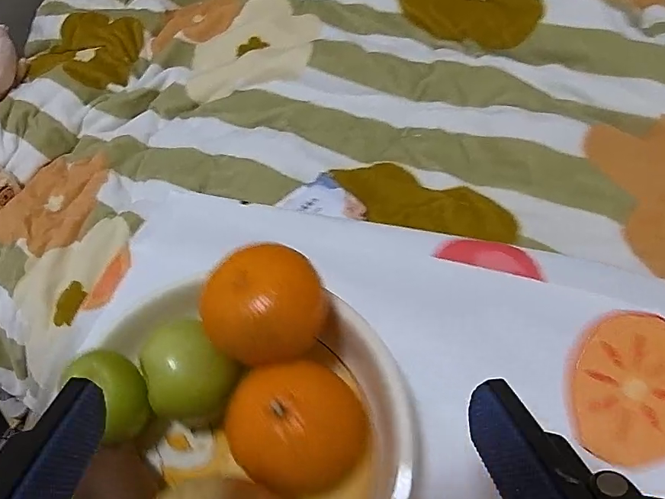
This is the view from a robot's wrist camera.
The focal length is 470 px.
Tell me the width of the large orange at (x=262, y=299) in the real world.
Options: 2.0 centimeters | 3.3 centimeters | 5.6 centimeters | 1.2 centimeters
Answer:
5.6 centimeters
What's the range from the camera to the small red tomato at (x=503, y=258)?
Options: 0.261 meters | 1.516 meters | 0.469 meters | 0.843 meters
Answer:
0.261 meters
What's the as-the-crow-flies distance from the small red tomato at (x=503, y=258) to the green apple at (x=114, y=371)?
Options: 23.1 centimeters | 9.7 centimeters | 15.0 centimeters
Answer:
23.1 centimeters
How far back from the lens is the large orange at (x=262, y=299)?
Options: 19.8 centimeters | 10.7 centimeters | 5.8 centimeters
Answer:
19.8 centimeters
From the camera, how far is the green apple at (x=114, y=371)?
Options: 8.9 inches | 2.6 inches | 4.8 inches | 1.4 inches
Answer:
8.9 inches
